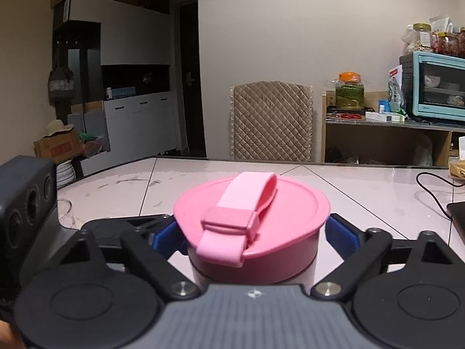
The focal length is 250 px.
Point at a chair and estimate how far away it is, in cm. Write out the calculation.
Pixel: (271, 120)
Edge pixels: (231, 121), (312, 121)
Apparent size = 312 - 231 = 81 px
Physical size: about 40.5 cm
Depth = focal length * physical size / apparent size = 250 * 40.5 / 81 = 125.0 cm
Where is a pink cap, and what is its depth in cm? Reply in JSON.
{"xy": [255, 217], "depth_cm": 10.5}
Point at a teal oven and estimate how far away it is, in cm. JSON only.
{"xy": [447, 87], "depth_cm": 81.6}
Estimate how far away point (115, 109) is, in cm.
207.9
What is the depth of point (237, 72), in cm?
133.5
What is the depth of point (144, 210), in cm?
39.6
